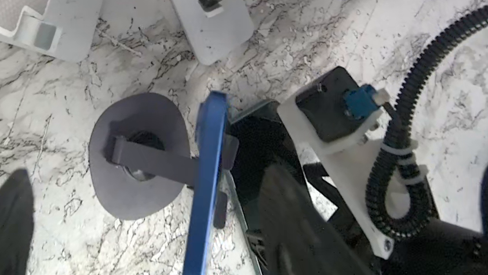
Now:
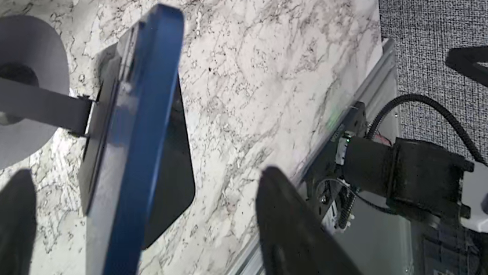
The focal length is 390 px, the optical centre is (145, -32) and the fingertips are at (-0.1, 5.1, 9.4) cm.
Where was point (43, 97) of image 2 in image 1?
[166, 158]
